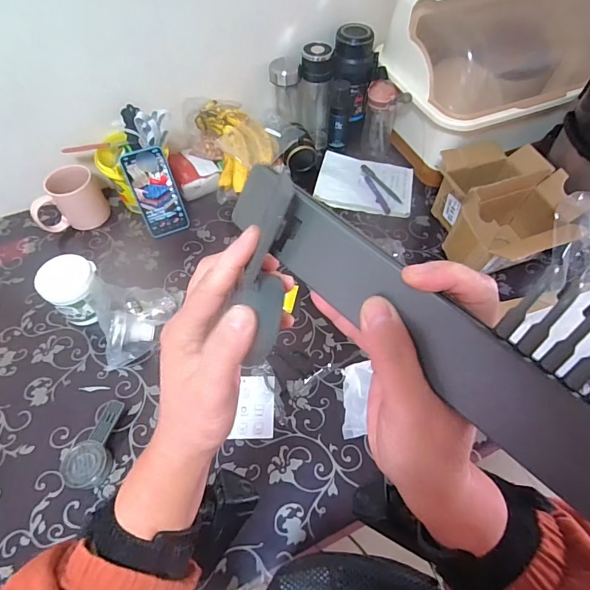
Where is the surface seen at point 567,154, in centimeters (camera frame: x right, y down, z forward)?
(51.3, -26.5, 72.4)

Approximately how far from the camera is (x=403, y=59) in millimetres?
787

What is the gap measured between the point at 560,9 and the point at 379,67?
0.356 meters

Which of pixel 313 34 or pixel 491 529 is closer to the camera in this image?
pixel 491 529

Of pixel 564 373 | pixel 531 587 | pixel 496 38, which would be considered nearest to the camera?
pixel 564 373

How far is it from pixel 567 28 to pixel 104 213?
1.015 m

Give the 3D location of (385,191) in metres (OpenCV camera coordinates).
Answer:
(0.197, -0.227, 0.850)

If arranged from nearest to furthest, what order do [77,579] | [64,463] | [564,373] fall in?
[564,373], [77,579], [64,463]

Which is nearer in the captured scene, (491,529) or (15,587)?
(491,529)

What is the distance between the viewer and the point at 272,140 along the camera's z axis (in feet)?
2.773

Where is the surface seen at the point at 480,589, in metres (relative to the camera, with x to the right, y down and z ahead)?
(0.099, 0.155, 0.217)

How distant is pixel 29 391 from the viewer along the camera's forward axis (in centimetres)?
64.9

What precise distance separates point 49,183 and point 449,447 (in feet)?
2.800

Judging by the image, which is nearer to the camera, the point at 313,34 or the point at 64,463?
the point at 64,463

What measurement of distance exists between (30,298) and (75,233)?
0.558 ft

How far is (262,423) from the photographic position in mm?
614

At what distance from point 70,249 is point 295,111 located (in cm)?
56.6

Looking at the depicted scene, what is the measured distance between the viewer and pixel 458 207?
748 mm

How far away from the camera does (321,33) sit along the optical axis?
79.0 centimetres

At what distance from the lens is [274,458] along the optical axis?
23.38 inches

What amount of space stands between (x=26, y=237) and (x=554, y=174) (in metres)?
1.029

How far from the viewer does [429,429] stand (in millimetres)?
184

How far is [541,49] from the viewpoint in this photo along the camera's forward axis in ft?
2.501
